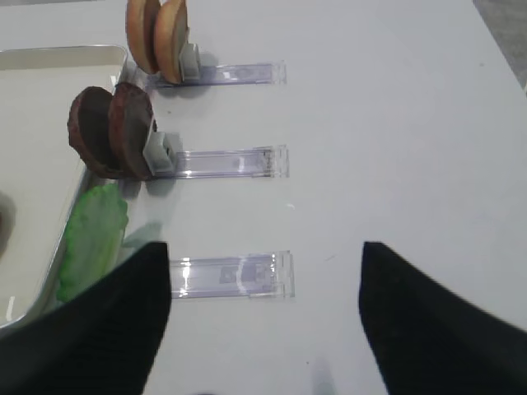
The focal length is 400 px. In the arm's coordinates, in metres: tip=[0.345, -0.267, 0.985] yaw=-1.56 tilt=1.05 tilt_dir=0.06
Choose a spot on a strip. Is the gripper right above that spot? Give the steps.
Strip: pixel (231, 276)
Spot straight below the gripper: below the picture
Gap right in the picture ~ -0.043 m
Gap up in the picture ~ 0.095 m
Picture right, in the arm's axes = (cos(yaw), sin(yaw)) = (cos(-1.56), sin(-1.56)) = (0.011, -1.000)
Picture up, in the arm's axes = (-sin(yaw), cos(yaw)) = (1.000, 0.011)
Move = gap right * picture right + gap up * picture up = -0.043 * (0.011, -1.000) + 0.095 * (1.000, 0.011) = (0.095, 0.044) m
Target = tip + move = (0.345, -0.267) + (0.095, 0.044) = (0.440, -0.223) m
Distance to move = sqrt(0.095**2 + 0.044**2) = 0.105 m
Lined up (within 0.02 m)? 0.105 >= 0.02, so no
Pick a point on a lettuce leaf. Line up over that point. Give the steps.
Lettuce leaf: pixel (95, 239)
Spot straight below the gripper: below the picture
Gap right in the picture ~ -0.131 m
Gap up in the picture ~ 0.093 m
Picture right, in the arm's axes = (cos(yaw), sin(yaw)) = (cos(-1.56), sin(-1.56)) = (0.011, -1.000)
Picture up, in the arm's axes = (-sin(yaw), cos(yaw)) = (1.000, 0.011)
Move = gap right * picture right + gap up * picture up = -0.131 * (0.011, -1.000) + 0.093 * (1.000, 0.011) = (0.092, 0.132) m
Target = tip + move = (0.345, -0.267) + (0.092, 0.132) = (0.437, -0.135) m
Distance to move = sqrt(0.092**2 + 0.132**2) = 0.161 m
Already lined up (within 0.02 m)? 0.161 >= 0.02, so no
